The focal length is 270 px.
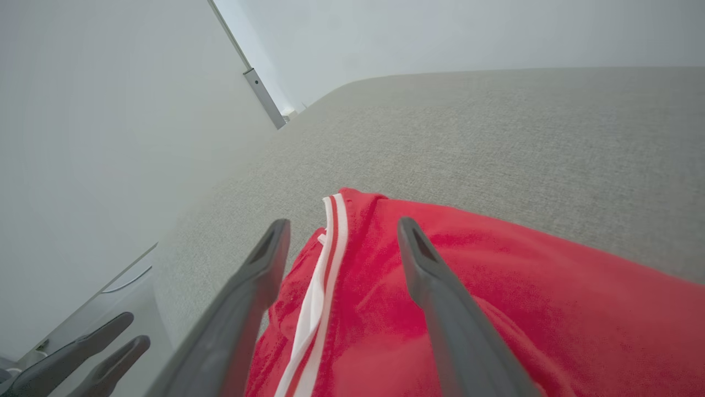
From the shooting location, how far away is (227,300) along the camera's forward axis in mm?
72

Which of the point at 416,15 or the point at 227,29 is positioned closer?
the point at 416,15

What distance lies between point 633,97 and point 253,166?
1.457 feet

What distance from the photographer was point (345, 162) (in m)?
0.304

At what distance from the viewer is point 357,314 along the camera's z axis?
16.1cm

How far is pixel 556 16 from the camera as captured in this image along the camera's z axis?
1.279ft

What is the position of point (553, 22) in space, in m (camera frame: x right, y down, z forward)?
(0.302, -0.296, 0.397)

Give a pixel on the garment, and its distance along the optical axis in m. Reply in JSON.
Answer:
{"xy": [396, 323], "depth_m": 0.142}

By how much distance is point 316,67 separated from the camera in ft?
2.613

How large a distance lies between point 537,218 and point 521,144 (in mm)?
79

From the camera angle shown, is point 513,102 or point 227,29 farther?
point 227,29

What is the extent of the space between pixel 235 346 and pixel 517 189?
19.1 centimetres

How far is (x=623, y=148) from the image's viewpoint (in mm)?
173

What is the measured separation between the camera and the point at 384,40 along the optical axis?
0.603 meters

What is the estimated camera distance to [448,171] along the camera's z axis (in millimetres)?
224

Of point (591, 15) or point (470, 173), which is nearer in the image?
point (470, 173)

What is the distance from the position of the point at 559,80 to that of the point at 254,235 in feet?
1.163

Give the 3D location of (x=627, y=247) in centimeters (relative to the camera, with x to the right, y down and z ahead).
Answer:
(13.8, 1.4, 13.3)
